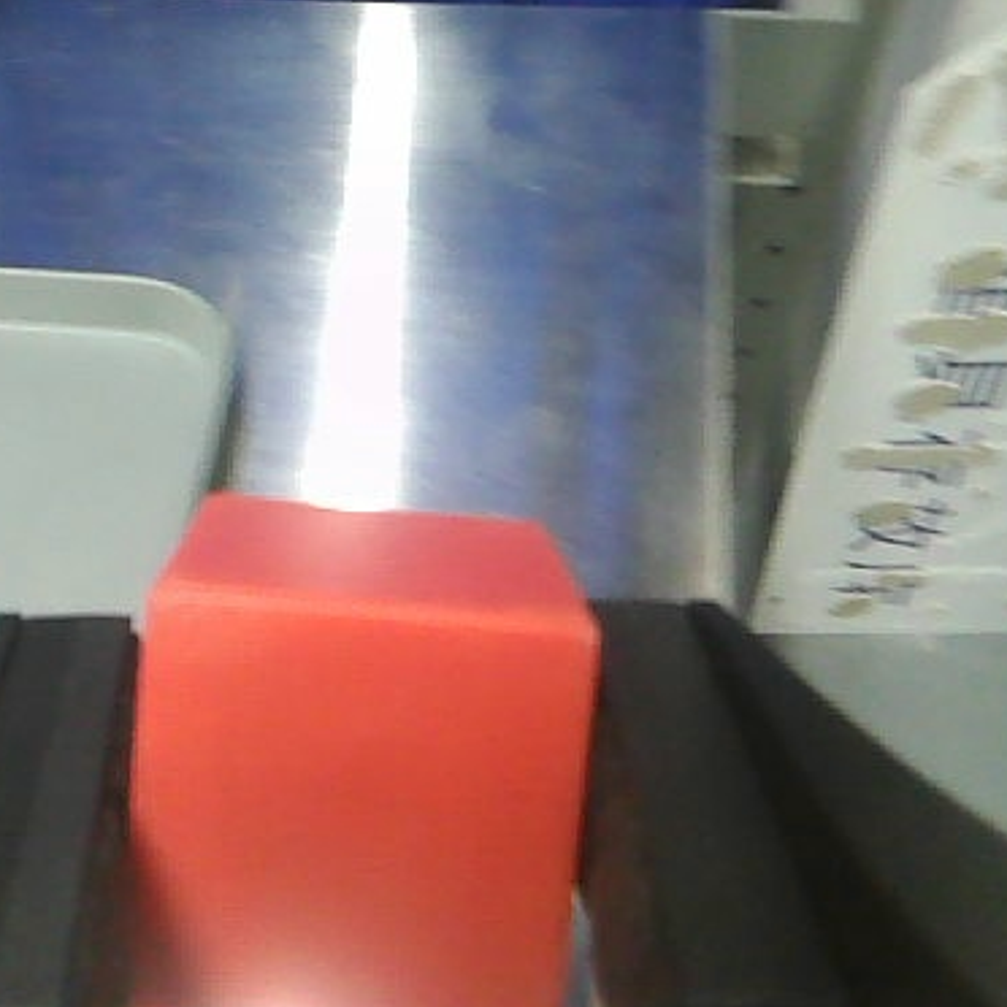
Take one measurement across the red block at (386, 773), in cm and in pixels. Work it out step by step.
Actual span ≈ 3.2 cm
Endpoints: (136, 751), (581, 791)
Apparent span = sqrt((581 - 136)^2 + (791 - 751)^2) = 447 px
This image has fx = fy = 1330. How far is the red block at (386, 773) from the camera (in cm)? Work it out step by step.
Depth = focal length * actual span / apparent span = 1330 * 3.2 / 447 = 9.5 cm
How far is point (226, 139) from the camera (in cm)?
44.5
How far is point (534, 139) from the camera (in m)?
0.433
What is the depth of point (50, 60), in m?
0.474
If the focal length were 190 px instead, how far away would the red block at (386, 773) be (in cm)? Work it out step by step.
Depth = focal length * actual span / apparent span = 190 * 3.2 / 447 = 1.4 cm
